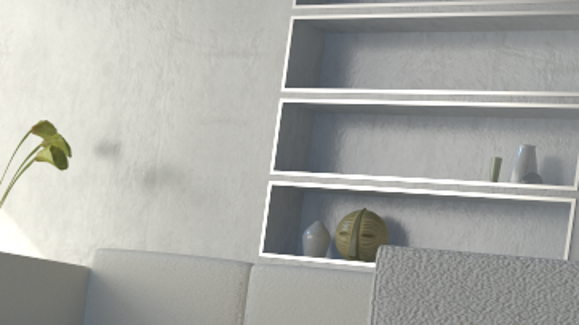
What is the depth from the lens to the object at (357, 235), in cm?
424.6
